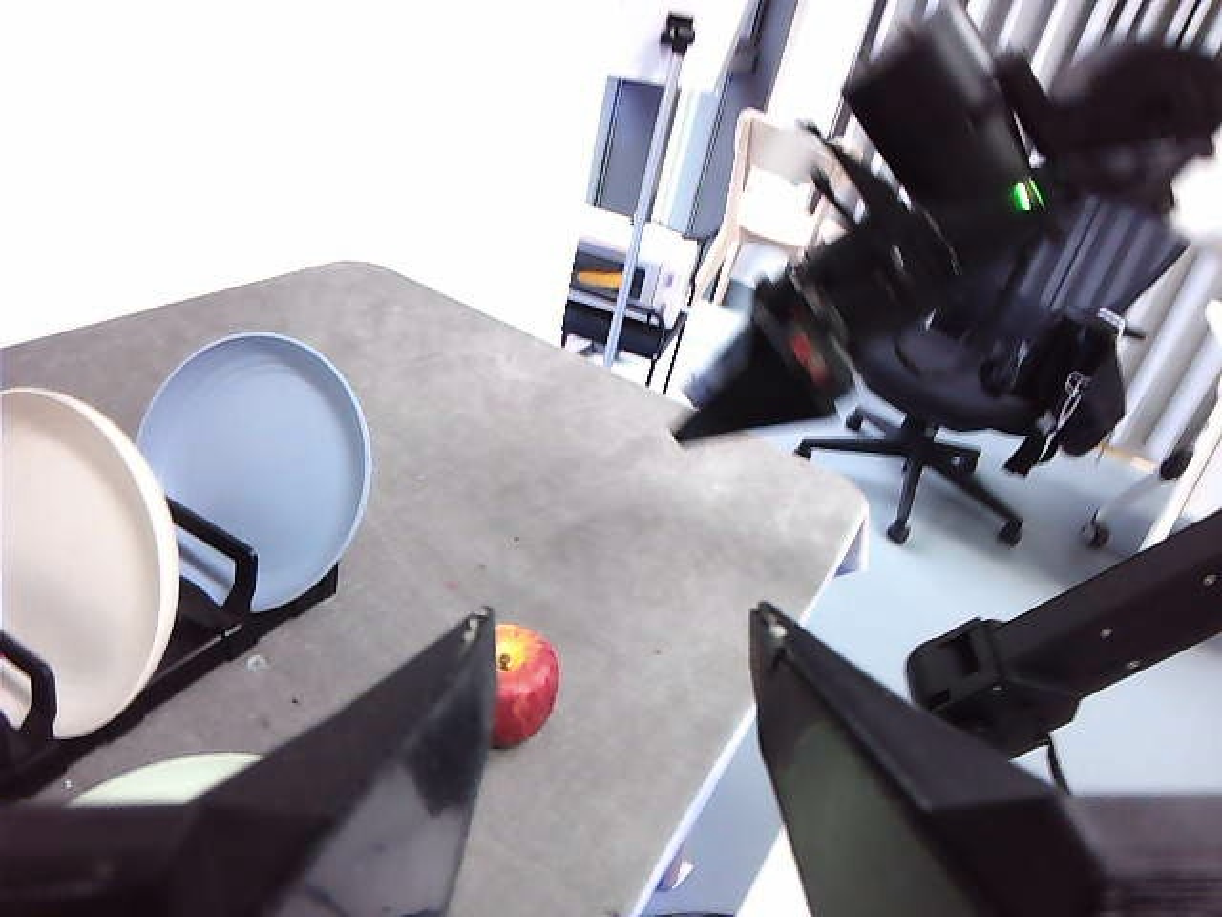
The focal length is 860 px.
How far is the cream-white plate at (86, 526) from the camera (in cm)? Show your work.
True size ~ 18.1 cm
Edge pixels: (89, 405), (89, 732)
Apparent size = 732 - 405 = 327 px
Depth = focal length * true size / apparent size = 860 * 18.1 / 327 = 47.6 cm
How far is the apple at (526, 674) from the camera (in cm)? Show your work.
True size ~ 7.1 cm
Edge pixels: (525, 738), (527, 629)
Apparent size = sqrt((527 - 525)**2 + (738 - 629)**2) = 109 px
Depth = focal length * true size / apparent size = 860 * 7.1 / 109 = 56.0 cm
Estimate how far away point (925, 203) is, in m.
0.393
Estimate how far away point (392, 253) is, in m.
1.305
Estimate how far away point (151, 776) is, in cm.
48.8
